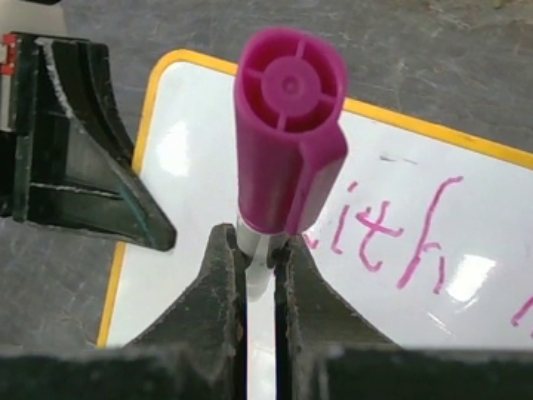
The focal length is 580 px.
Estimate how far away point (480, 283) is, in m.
0.235
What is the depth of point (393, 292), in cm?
25.2
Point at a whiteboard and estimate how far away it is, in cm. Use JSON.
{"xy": [459, 239], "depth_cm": 23.7}
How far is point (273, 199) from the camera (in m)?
0.084
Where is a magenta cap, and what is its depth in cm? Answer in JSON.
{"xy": [292, 79], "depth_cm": 6.3}
